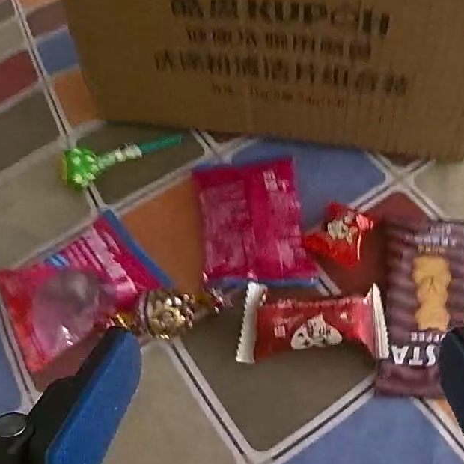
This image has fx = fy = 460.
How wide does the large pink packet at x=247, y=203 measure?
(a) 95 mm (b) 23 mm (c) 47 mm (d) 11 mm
c

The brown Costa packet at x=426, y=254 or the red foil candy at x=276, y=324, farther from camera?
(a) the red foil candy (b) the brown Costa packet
b

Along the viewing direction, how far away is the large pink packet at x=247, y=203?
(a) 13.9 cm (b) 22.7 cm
b

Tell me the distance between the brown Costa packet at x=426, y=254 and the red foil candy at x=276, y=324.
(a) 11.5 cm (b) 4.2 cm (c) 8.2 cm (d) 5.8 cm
c

